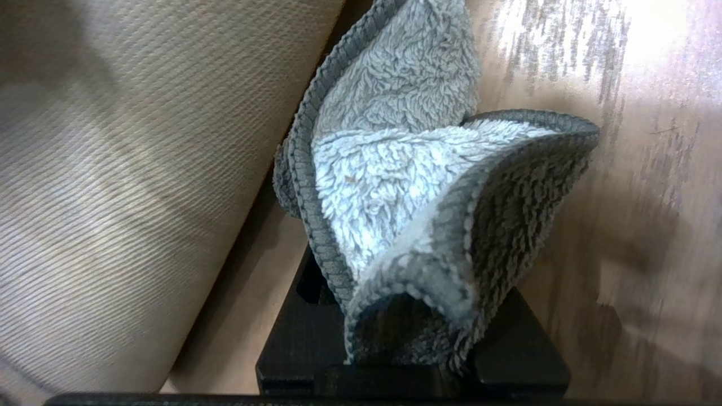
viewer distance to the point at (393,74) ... 0.112 metres
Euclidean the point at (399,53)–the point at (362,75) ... 0.014 metres
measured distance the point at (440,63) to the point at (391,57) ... 0.016 metres
